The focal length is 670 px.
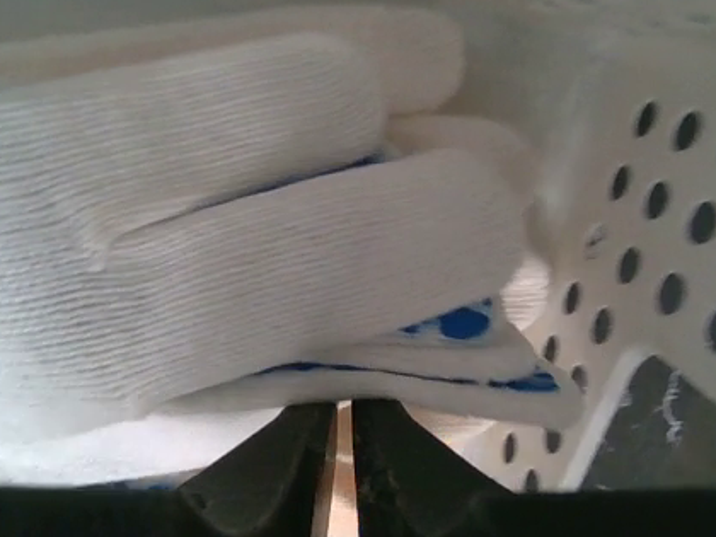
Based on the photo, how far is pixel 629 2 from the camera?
0.377 feet

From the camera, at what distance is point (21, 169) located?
101 millimetres

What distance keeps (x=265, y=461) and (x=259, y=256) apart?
4.0cm

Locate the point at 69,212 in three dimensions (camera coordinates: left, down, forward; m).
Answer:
(0.045, -0.009, 0.104)

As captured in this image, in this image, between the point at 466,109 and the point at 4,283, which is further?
the point at 466,109

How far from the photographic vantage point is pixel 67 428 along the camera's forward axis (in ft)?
0.378

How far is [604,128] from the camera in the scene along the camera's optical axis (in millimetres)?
164

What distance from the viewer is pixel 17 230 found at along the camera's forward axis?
102mm

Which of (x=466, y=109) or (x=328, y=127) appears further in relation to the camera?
(x=466, y=109)

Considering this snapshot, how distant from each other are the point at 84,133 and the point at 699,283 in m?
0.110

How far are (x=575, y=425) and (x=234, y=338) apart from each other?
0.081 meters

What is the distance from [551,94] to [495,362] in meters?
0.071

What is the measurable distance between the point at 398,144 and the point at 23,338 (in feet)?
0.270

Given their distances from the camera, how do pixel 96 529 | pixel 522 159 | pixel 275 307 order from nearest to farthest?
pixel 96 529, pixel 275 307, pixel 522 159

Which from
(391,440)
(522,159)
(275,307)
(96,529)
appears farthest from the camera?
(522,159)

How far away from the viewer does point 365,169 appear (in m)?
0.126

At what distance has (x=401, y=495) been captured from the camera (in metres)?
0.075

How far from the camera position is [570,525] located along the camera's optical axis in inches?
1.23

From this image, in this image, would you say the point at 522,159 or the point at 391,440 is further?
the point at 522,159

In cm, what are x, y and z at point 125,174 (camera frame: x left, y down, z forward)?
(3.8, -1.5, 10.8)

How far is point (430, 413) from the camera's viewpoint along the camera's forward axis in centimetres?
13.4

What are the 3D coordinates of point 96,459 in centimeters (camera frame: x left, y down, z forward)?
(5.6, 4.1, 14.1)

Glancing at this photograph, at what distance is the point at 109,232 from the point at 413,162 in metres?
0.057
